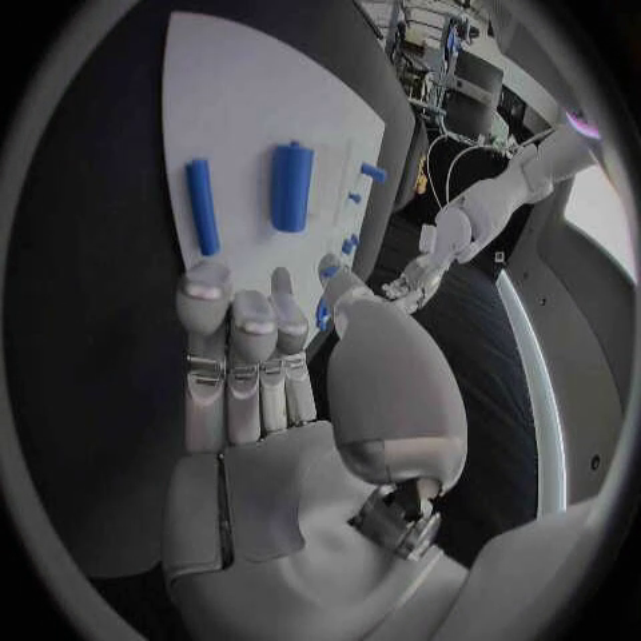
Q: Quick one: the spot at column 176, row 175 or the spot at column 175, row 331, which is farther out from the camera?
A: The spot at column 175, row 331 is the farther one.
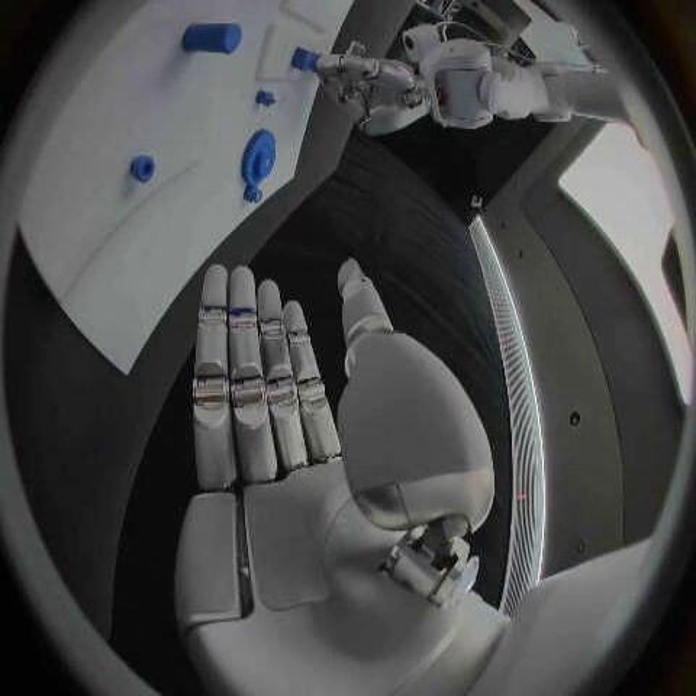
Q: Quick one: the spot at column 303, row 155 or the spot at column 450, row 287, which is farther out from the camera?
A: The spot at column 450, row 287 is the farther one.
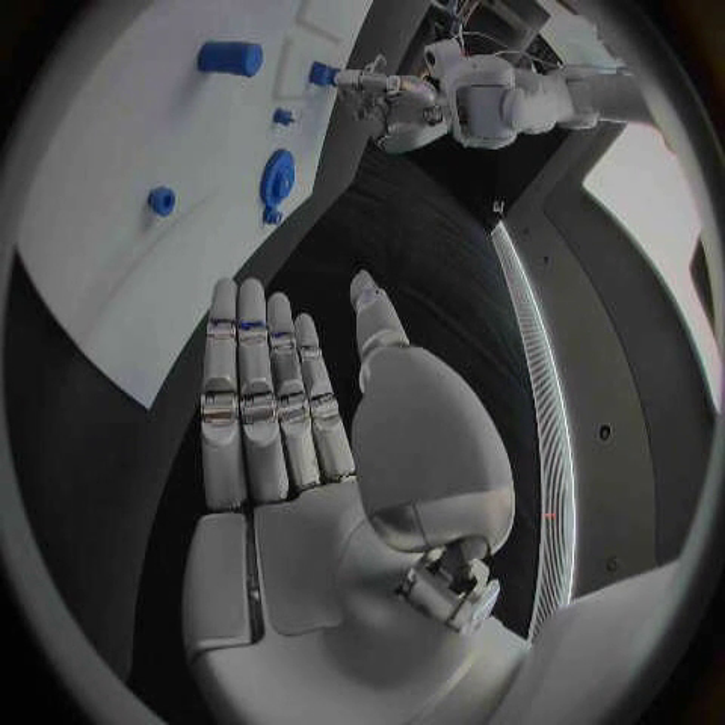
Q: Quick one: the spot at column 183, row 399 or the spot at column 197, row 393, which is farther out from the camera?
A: The spot at column 197, row 393 is the farther one.
